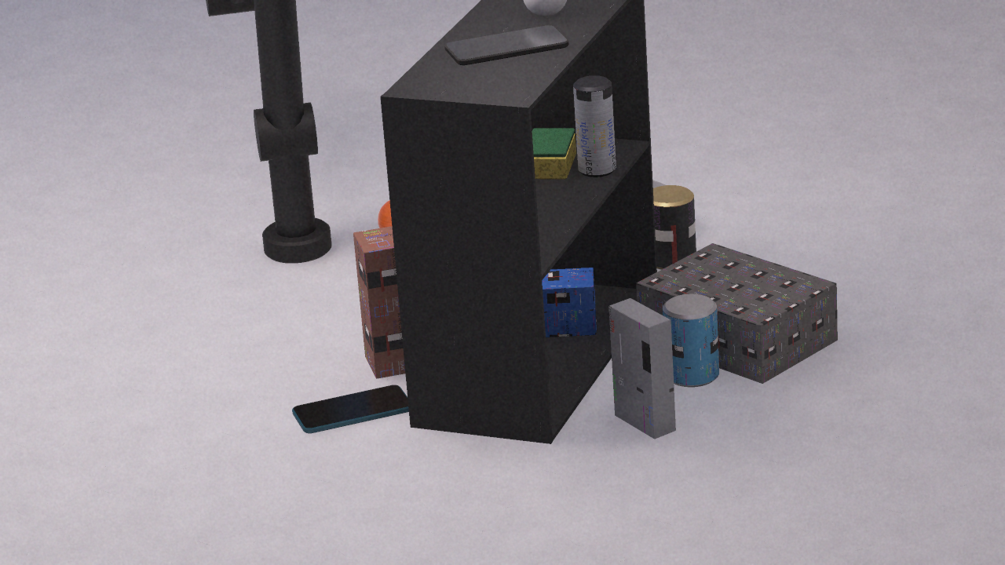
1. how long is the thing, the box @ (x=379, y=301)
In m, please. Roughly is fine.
0.2
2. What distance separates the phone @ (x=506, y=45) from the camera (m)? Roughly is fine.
3.8
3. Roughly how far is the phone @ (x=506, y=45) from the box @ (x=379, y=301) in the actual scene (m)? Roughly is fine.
0.4
